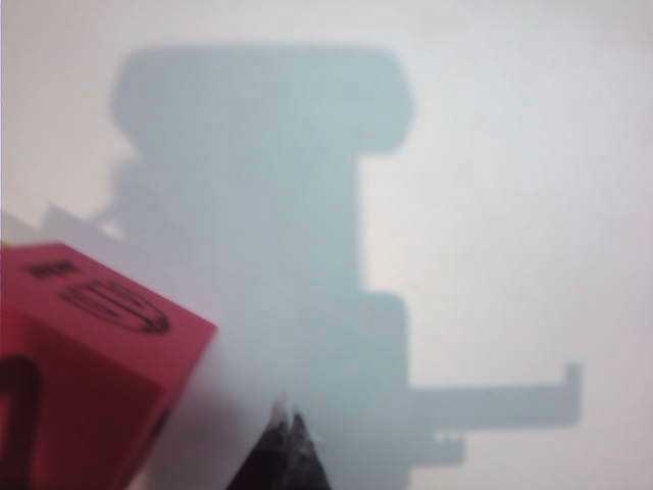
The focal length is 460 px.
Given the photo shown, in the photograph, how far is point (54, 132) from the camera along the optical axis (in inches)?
5.12

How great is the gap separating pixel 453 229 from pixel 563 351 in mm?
51

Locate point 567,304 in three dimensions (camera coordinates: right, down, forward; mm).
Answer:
(72, 19, 142)

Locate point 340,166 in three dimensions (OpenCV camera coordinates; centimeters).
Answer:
(0.2, -2.2, 13.5)

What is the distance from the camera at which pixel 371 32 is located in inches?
5.23

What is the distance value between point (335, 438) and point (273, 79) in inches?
4.22

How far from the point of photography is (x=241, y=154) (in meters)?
0.133

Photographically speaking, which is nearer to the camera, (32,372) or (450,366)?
(32,372)

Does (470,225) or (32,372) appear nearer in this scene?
(32,372)

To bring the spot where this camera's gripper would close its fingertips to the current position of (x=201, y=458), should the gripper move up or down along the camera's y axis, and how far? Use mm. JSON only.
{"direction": "down", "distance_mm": 27}

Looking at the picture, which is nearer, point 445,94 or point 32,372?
point 32,372

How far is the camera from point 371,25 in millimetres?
133

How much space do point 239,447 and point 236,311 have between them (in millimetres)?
41

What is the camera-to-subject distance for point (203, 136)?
0.132 metres

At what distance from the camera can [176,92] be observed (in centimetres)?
13.1

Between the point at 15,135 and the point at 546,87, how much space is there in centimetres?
15.2

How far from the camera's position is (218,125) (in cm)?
13.2

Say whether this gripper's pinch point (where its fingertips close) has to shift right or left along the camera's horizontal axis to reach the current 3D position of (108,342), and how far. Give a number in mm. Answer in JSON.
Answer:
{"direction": "left", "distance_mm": 34}

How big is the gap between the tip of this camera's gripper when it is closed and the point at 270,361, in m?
0.043

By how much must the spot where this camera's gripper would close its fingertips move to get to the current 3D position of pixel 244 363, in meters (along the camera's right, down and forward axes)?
(-0.017, -0.002, 0.042)

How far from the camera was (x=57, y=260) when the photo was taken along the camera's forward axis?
0.114 metres

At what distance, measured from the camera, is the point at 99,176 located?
0.432ft

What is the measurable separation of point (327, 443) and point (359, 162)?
3.33 inches

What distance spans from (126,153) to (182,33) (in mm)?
37

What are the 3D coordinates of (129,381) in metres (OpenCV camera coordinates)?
(-0.037, 0.025, 0.085)
